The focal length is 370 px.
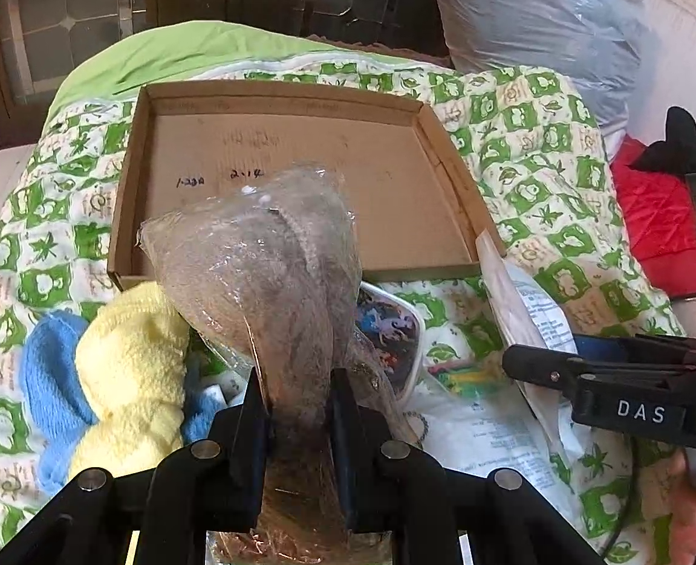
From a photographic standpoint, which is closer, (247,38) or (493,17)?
(247,38)

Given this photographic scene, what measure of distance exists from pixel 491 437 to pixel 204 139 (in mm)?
327

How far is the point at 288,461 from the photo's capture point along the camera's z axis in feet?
0.35

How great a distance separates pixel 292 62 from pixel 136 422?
0.42 m

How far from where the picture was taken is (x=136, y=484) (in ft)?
0.20

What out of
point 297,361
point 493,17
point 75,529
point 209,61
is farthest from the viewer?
point 493,17

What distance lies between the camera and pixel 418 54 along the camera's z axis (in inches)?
25.66

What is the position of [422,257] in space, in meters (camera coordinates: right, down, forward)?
(0.063, -0.022, 0.312)

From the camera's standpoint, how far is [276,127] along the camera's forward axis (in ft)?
1.09

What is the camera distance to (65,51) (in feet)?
2.31

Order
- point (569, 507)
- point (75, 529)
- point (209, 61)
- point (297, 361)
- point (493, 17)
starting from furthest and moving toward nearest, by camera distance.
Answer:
point (493, 17) → point (209, 61) → point (569, 507) → point (297, 361) → point (75, 529)

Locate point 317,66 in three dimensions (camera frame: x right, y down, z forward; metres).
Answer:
(-0.029, -0.257, 0.390)

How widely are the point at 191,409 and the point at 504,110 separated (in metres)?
0.44

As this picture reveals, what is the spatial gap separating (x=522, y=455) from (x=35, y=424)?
11.73 inches

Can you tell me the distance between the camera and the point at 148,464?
11.7 cm

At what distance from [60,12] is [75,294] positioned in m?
1.07

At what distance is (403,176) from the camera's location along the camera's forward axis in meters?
0.35

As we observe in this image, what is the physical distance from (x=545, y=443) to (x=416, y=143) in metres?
0.32

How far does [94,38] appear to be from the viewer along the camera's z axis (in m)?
0.72

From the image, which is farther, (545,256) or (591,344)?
(545,256)

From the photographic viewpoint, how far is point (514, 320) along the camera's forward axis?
7.41 inches

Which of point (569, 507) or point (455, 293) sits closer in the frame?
point (569, 507)

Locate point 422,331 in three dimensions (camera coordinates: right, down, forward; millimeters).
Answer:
(50, 32, 243)
